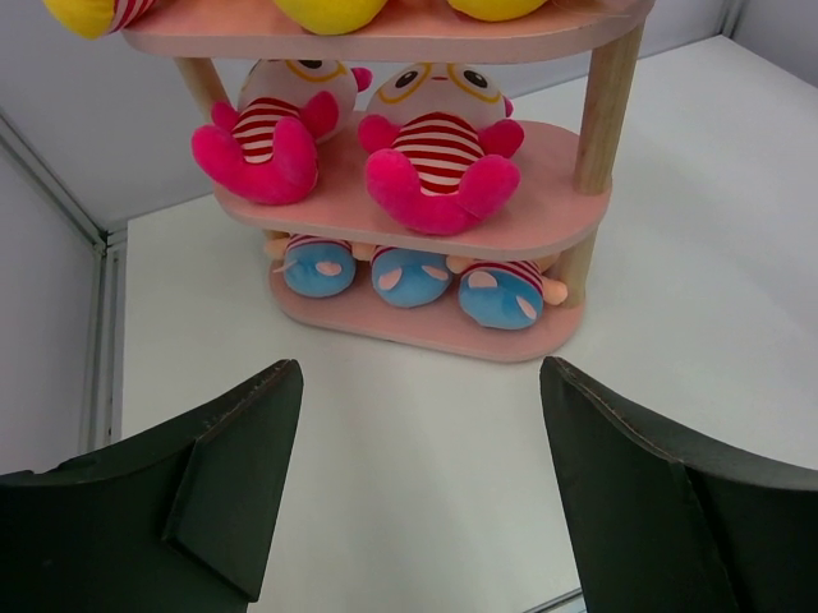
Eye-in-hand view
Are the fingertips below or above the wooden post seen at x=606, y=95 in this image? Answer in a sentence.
The fingertips appear below the wooden post seen at x=606, y=95 in the image.
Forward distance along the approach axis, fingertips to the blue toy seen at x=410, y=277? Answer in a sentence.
The fingertips would draw level with the blue toy seen at x=410, y=277 after a forward move of 0.288 m.
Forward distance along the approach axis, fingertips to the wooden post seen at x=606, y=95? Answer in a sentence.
The fingertips would draw level with the wooden post seen at x=606, y=95 after a forward move of 0.262 m.
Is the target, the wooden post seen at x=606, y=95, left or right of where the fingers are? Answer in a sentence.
To center on the wooden post seen at x=606, y=95, the arm must translate right.
